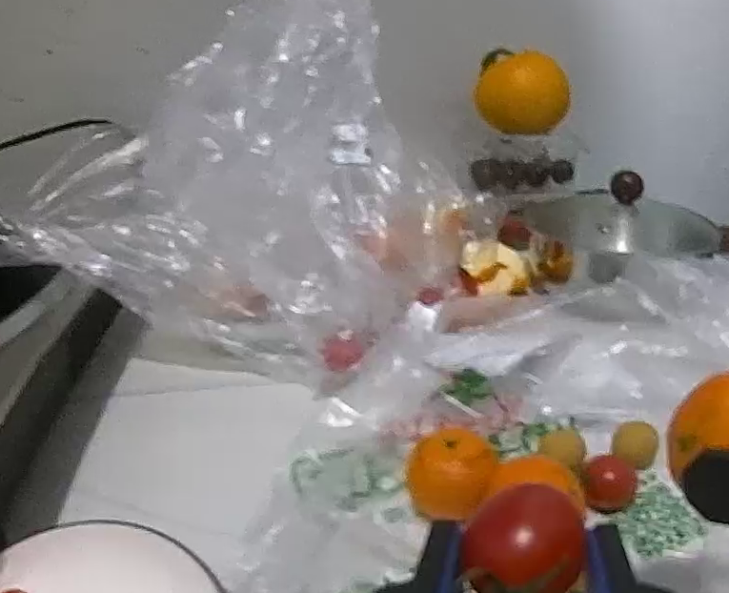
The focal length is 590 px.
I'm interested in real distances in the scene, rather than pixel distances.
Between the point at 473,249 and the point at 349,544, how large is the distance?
1.067ft

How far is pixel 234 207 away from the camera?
1.201 feet

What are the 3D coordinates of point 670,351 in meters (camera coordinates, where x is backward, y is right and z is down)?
(-0.282, 0.163, 0.027)

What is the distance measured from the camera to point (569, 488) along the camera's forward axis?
0.721 feet

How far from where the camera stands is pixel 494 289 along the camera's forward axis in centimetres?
45.3

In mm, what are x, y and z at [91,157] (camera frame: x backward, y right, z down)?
(-497, -262, -135)

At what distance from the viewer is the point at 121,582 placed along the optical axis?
22.6 cm

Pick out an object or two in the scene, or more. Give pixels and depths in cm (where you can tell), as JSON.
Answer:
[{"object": "cherry tomato", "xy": [610, 481], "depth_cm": 24.3}, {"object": "white plate", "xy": [143, 572], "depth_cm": 22.4}, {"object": "large red tomato", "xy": [524, 543], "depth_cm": 10.0}, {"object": "crumpled clear bag", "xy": [276, 191]}]

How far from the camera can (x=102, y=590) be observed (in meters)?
0.227

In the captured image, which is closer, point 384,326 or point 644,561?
point 644,561

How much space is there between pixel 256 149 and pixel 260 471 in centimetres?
19.4

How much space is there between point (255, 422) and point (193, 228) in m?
0.130

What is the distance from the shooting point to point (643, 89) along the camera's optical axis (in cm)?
67.7

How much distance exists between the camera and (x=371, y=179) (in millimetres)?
404

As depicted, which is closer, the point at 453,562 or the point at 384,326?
the point at 453,562

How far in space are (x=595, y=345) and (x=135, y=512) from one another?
27.5 centimetres

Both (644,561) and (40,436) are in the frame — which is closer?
(644,561)

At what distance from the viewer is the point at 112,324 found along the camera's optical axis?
541 millimetres
